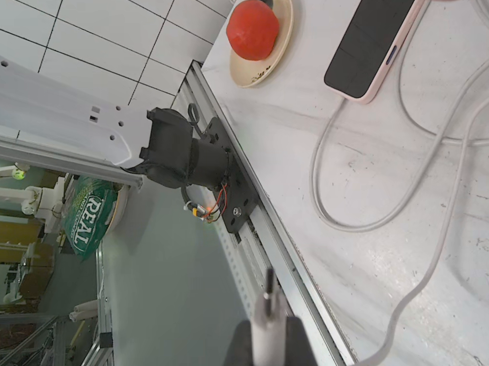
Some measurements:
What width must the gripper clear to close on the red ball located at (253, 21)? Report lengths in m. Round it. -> 0.07 m
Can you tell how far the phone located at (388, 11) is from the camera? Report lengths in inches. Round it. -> 14 in
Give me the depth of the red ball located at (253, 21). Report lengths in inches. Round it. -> 19 in
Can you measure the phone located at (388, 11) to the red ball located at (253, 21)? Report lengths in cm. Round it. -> 20 cm
